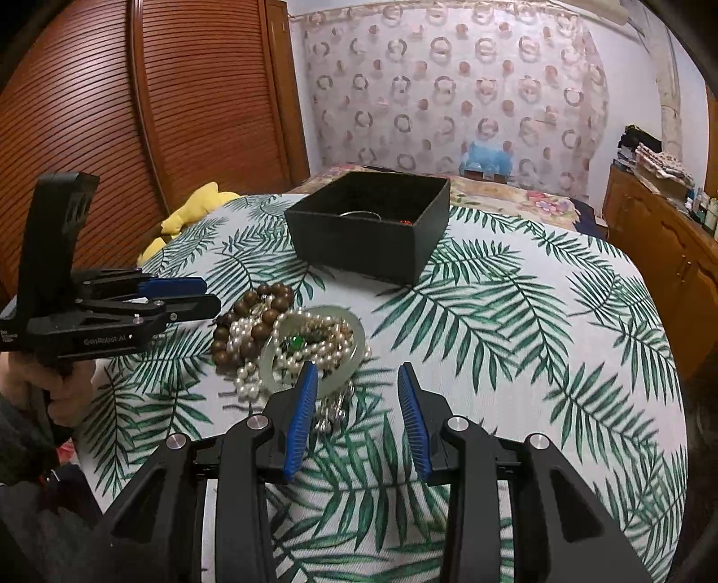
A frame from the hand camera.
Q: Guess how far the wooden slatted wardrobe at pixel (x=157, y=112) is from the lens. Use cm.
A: 59.8 cm, roughly.
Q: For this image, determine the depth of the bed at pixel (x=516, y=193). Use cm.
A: The camera is 111.2 cm from the bed at pixel (x=516, y=193).
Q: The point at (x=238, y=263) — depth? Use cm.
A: I'd estimate 29.9 cm.
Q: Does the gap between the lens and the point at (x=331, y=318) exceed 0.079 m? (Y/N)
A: Y
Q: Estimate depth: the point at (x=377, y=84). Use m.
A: Estimated at 1.596 m.
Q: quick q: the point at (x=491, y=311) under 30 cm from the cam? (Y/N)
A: Y
